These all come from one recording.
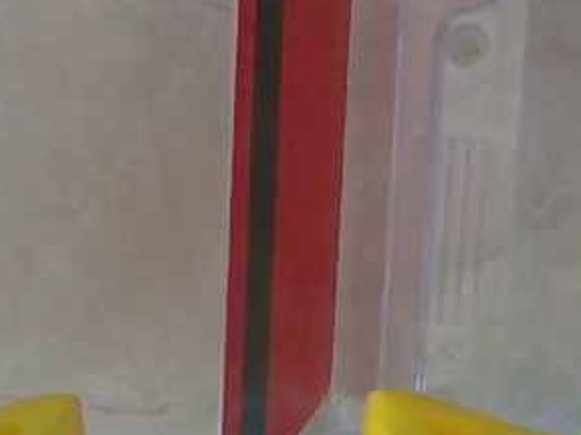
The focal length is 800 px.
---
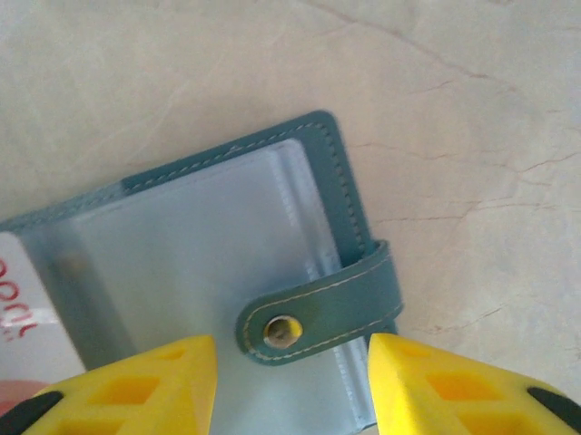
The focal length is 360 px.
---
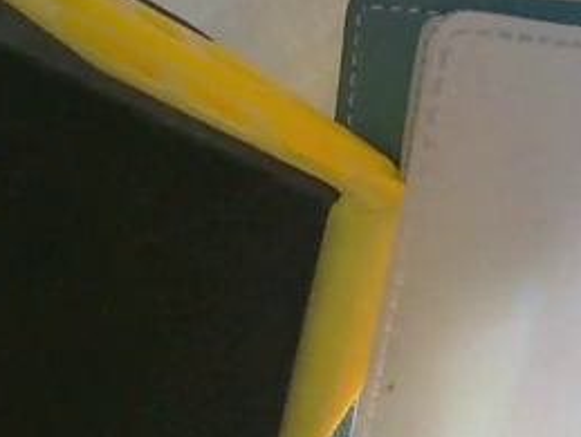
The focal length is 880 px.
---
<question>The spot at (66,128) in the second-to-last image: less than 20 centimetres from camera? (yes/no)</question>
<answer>Yes.</answer>
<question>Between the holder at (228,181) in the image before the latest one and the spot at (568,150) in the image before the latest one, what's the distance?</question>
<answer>11.1 centimetres.</answer>
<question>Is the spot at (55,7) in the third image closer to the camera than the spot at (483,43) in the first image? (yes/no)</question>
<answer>Yes.</answer>
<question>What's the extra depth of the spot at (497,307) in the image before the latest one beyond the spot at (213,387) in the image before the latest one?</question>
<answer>3.6 centimetres.</answer>
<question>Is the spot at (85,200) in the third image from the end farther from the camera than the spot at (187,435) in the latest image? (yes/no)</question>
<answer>Yes.</answer>
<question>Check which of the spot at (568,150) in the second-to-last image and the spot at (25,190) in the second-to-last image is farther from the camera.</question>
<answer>The spot at (568,150) in the second-to-last image.</answer>
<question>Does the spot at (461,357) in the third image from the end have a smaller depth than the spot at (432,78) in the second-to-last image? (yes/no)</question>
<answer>No.</answer>
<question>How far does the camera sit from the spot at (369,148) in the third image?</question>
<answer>12.7 centimetres.</answer>
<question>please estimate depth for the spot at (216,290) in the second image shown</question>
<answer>10.2 centimetres.</answer>
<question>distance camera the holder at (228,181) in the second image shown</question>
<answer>9.7 centimetres.</answer>
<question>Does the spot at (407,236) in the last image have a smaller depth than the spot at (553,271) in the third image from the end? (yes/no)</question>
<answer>Yes.</answer>
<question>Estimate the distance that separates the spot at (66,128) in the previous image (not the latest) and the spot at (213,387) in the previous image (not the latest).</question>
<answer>7.5 centimetres.</answer>
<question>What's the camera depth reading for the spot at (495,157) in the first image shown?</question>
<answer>15.9 centimetres.</answer>
